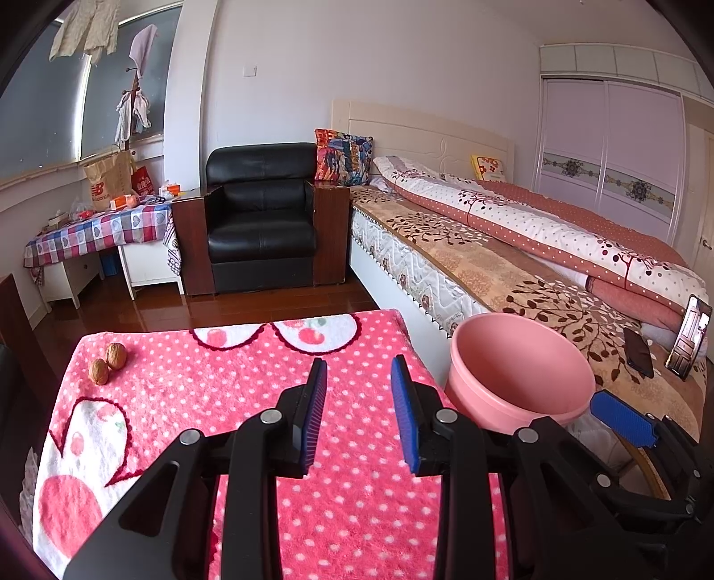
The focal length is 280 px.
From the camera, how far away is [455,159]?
1.963 metres

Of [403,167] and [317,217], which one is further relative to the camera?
[403,167]

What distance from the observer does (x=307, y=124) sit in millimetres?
1637

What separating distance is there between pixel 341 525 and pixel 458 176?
236.3cm

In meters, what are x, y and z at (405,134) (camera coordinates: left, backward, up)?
(-0.353, -1.772, 1.186)

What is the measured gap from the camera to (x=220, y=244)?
3.951 feet

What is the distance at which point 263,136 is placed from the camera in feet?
5.249

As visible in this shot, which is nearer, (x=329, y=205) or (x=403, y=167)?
(x=329, y=205)

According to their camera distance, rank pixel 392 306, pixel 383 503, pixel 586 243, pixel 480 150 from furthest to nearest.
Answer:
1. pixel 480 150
2. pixel 392 306
3. pixel 586 243
4. pixel 383 503

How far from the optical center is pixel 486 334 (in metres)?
0.399

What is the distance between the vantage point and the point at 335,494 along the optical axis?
187 mm

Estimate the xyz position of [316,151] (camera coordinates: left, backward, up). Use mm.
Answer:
(273, -1604, 922)

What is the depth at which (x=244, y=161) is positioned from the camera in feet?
4.963

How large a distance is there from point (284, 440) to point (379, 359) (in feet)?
0.911

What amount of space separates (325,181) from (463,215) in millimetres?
954

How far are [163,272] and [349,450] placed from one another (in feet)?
4.841

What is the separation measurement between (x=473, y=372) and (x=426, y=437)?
403 millimetres

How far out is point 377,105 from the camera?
5.373 feet

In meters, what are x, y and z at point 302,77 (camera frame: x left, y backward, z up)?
(0.390, -1.465, 1.521)

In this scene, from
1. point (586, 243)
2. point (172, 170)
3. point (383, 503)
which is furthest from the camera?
point (172, 170)

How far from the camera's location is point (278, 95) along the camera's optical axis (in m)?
1.485

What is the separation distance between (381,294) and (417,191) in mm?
525
